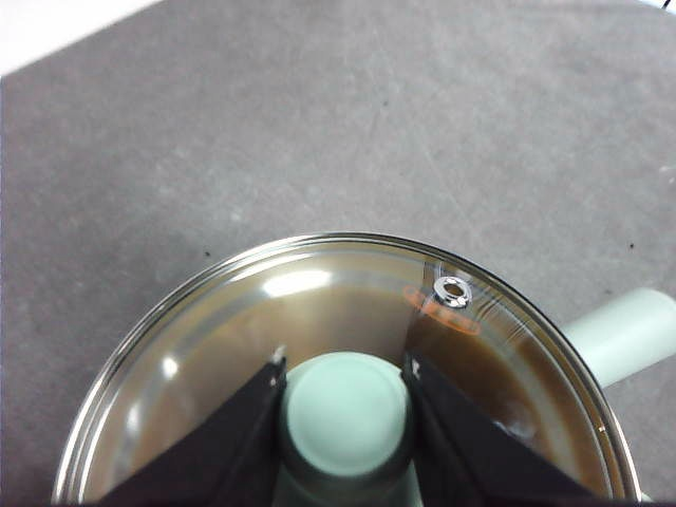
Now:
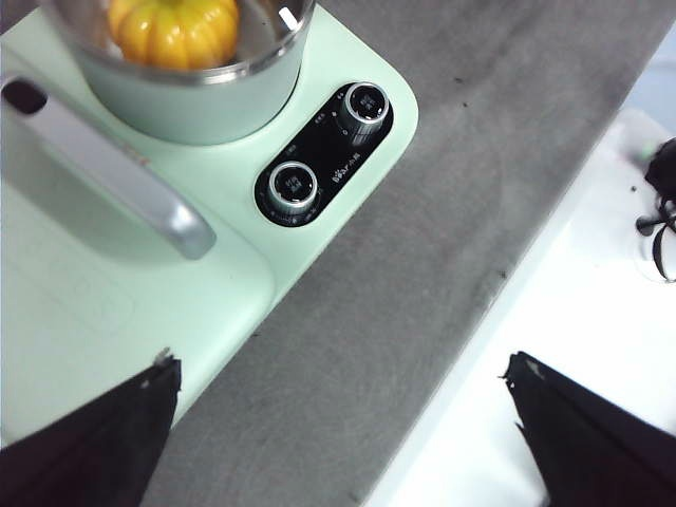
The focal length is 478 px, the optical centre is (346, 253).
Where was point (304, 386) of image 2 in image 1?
out of view
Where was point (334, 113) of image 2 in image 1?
out of view
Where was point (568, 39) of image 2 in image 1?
out of view
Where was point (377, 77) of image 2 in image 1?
out of view
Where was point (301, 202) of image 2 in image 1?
out of view
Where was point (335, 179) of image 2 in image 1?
out of view
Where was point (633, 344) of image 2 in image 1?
out of view
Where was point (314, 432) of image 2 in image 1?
out of view
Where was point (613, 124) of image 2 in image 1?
out of view
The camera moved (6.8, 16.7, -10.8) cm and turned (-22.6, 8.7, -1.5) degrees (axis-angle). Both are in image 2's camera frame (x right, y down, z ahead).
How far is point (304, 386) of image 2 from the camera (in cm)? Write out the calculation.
Same point in image 1: out of view, so can't triangulate
Estimated depth ≈ 37.0 cm
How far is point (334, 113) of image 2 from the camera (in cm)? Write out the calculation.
Same point in image 1: out of view, so can't triangulate
Estimated depth ≈ 35.8 cm
